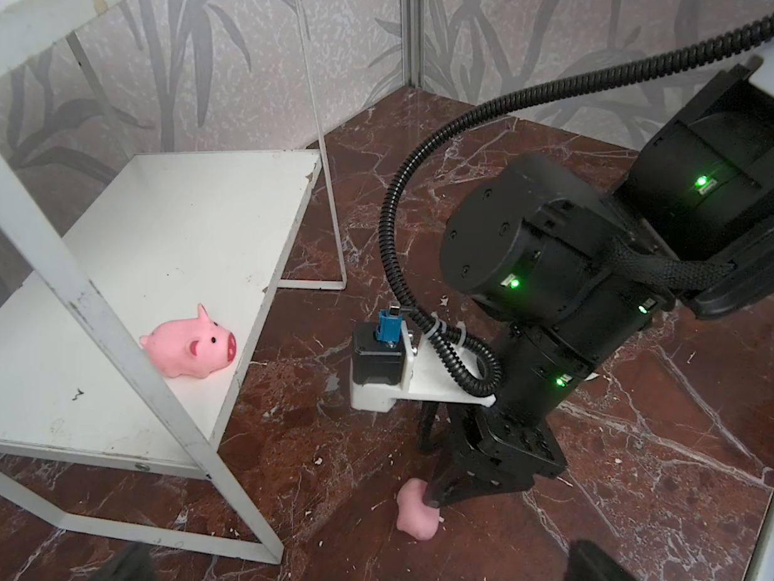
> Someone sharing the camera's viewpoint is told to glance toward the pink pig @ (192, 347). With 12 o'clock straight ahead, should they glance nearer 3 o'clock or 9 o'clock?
9 o'clock
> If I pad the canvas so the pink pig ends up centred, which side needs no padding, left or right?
Right
